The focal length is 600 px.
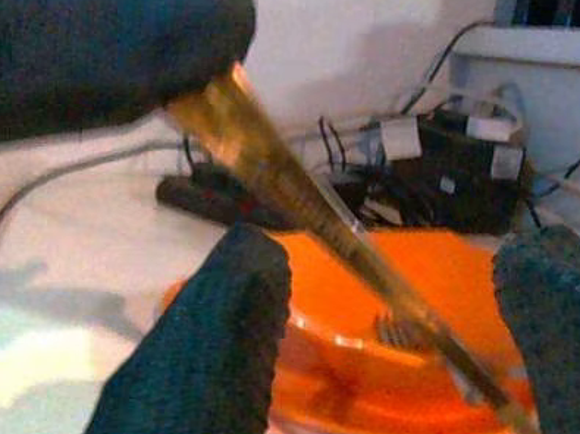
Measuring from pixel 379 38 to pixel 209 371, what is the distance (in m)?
0.75

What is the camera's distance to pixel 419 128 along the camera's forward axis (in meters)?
0.66

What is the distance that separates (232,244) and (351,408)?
0.21 meters

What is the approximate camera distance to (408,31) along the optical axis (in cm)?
76.6

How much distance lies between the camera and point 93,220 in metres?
0.51

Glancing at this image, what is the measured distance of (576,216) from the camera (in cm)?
58.6

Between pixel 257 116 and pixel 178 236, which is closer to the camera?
pixel 257 116

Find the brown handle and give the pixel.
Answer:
(323, 229)

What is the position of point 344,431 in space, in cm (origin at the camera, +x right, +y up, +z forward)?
(2.5, -9.6, 26.3)

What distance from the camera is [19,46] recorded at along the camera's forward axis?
104mm

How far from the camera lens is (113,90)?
107mm

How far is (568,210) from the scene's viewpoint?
0.60 meters

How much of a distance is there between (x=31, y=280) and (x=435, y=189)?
1.341 ft

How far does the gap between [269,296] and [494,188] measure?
0.58 m

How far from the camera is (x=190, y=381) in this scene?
63mm

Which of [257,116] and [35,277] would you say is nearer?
[257,116]

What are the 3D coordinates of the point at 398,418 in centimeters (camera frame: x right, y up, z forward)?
(5.3, -9.7, 27.9)
